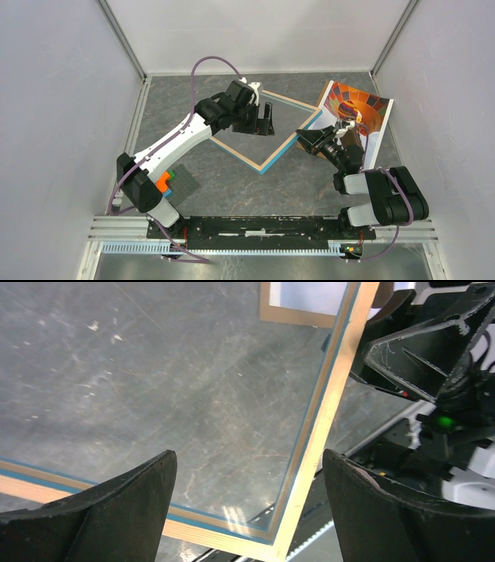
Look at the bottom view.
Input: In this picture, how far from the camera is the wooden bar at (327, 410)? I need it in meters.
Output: 0.207 meters
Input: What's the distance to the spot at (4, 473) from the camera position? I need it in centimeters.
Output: 20.1 centimeters
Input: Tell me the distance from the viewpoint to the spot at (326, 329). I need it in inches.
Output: 15.9 inches
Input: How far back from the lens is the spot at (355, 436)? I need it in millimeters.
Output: 485 millimeters
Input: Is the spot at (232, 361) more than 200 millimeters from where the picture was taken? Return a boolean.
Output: true
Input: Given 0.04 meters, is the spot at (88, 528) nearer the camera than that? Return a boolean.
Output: false
